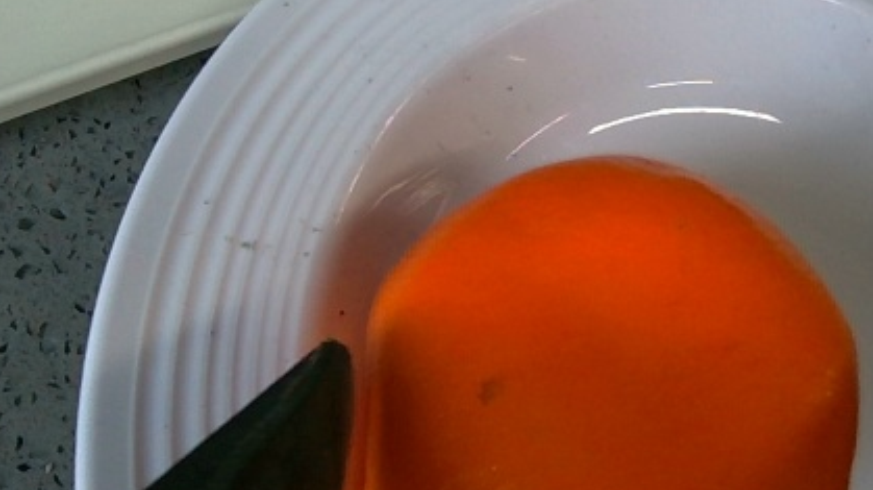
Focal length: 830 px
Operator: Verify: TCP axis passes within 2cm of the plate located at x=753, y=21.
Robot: nope
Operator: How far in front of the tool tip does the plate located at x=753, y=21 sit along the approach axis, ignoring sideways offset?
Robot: Looks like 9.0cm.
